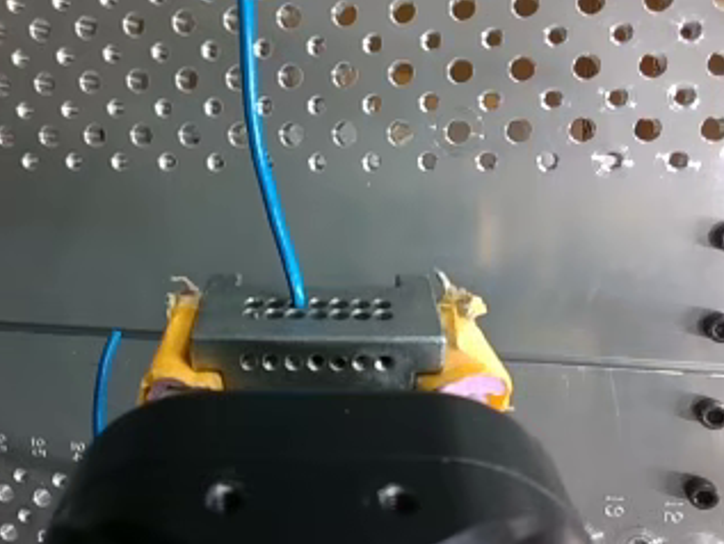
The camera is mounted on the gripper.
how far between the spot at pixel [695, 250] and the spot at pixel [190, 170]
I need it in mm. approx. 196 millimeters
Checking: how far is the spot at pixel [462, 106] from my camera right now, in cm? approx. 26.1 centimeters
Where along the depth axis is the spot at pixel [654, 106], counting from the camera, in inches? approx. 9.8 inches
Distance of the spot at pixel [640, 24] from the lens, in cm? approx. 24.4 centimeters
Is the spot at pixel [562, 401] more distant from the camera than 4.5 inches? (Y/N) Y
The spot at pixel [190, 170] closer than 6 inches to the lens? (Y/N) N
